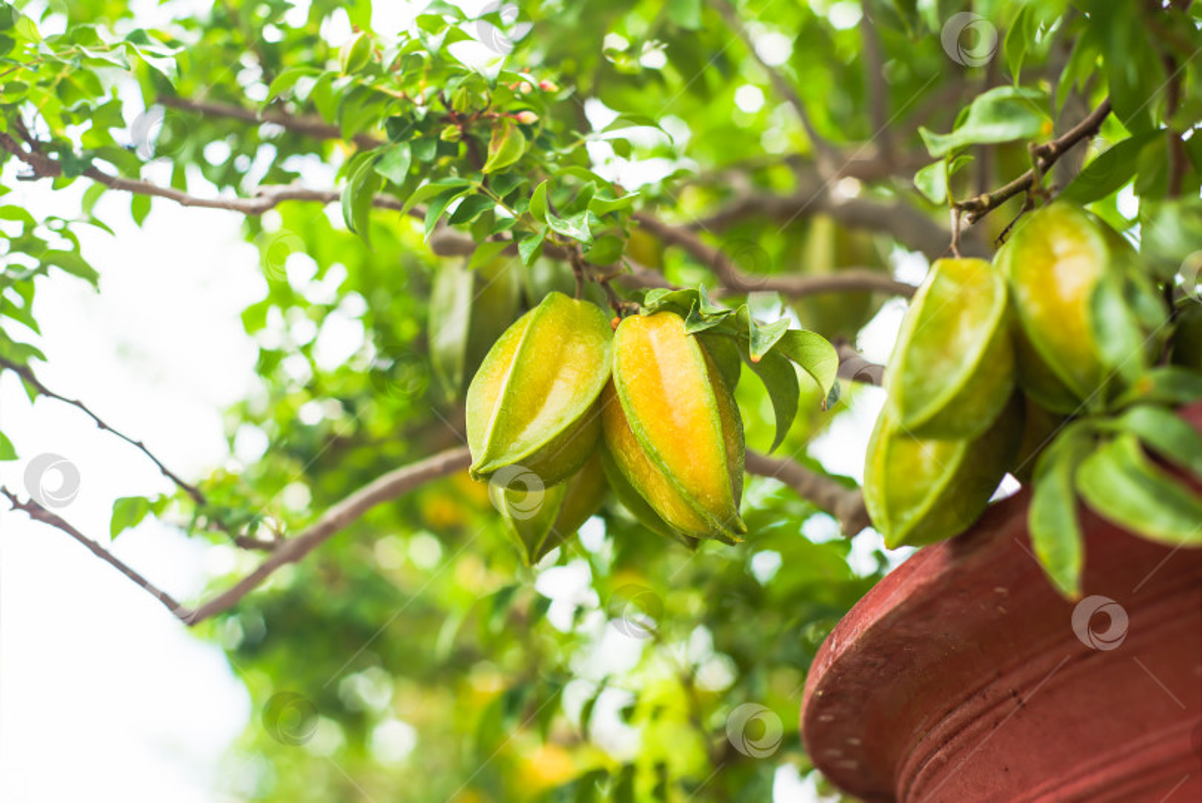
open gripper how much for the unripe fruit seen at (675, 428)? In cm, please. No need to be exact. 6 centimetres
What's your best estimate of how long the unripe fruit seen at (675, 428) is? In cm, please. No need to be exact. 10 centimetres
Q: distance between the green leaf seen at (1060, 511) and the unripe fruit seen at (675, 428)? In cm, please. No need to be exact. 17 centimetres
the depth at the green leaf seen at (1060, 511)? In cm, please. No need to be exact. 48 centimetres
For this image, determine the depth of the unripe fruit seen at (675, 428). In cm, please. No need to be exact. 60 centimetres
